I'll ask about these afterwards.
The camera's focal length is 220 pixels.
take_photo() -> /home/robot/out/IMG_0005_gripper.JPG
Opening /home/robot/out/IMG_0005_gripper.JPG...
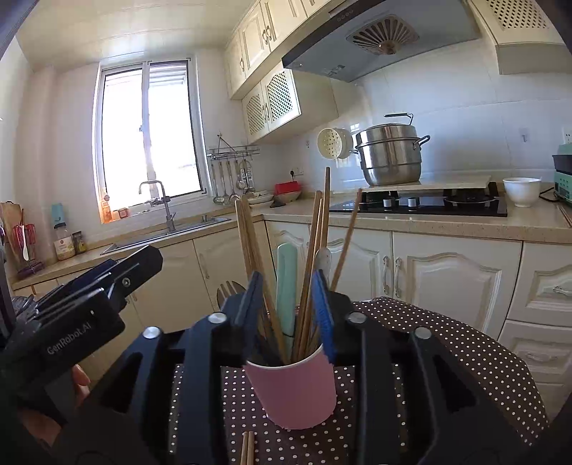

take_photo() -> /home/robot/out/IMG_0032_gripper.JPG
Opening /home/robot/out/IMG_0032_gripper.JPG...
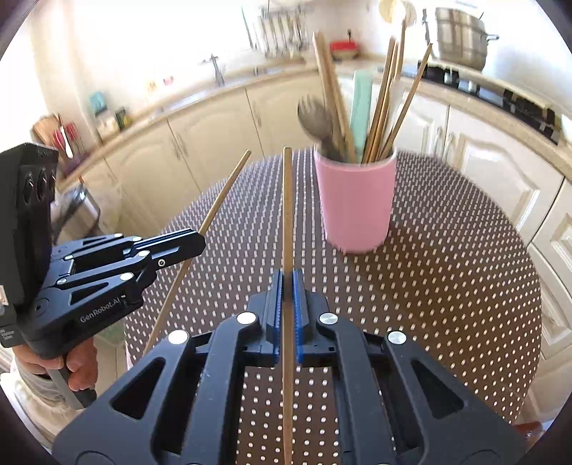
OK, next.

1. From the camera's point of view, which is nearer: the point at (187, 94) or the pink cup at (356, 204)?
The pink cup at (356, 204)
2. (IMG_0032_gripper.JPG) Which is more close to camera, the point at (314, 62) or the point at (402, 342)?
The point at (402, 342)
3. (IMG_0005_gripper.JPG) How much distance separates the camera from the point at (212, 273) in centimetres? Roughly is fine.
Around 112 cm
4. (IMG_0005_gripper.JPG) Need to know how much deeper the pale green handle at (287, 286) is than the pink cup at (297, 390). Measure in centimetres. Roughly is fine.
Around 7 cm
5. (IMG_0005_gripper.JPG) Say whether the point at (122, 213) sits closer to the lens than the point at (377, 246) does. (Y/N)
N
